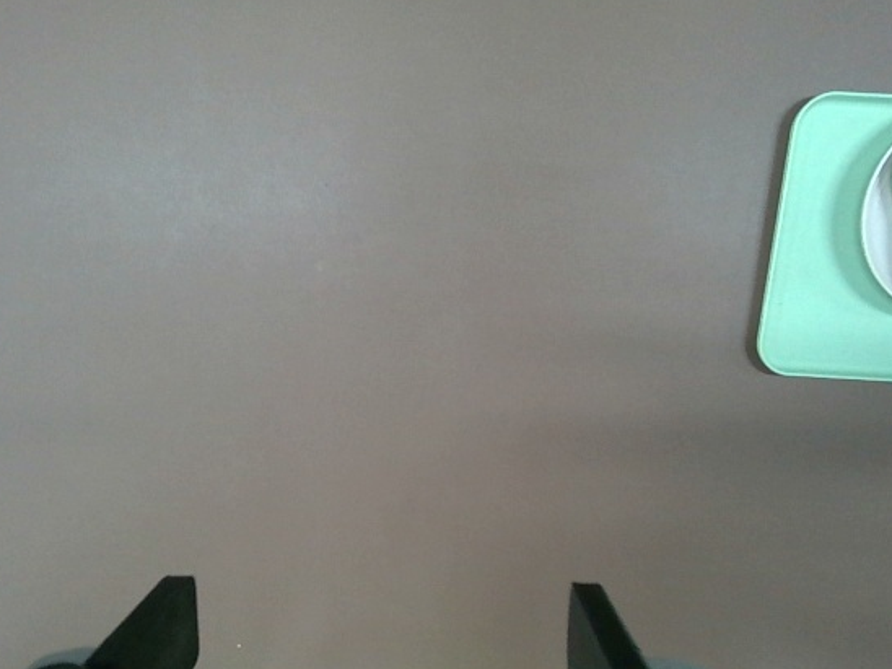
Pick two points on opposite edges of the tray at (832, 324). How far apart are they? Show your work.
Real size ≈ 26.7 cm
Edges: (847, 378), (862, 92)
Apparent size = √((862 − 847)² + (378 − 92)²) = 286 px
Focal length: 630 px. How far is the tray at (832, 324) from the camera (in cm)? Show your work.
Distance from the camera = focal length × real size ÷ apparent size = 630 × 26.7 ÷ 286 = 58.8 cm
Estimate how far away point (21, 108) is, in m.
0.600
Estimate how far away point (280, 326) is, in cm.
63.6
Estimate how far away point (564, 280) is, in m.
0.619
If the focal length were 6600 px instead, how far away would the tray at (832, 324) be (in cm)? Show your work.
Distance from the camera = focal length × real size ÷ apparent size = 6600 × 26.7 ÷ 286 = 616.2 cm
